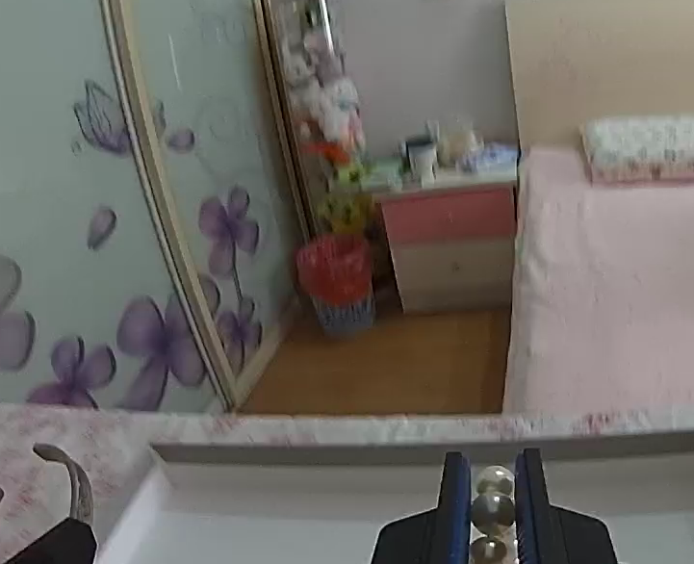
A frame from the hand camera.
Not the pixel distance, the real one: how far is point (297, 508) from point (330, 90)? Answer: About 185.9cm
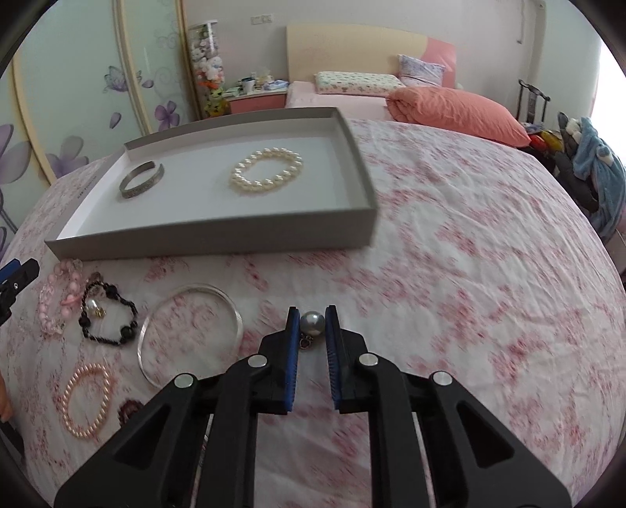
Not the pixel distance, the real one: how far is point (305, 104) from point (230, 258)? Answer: About 140.7cm
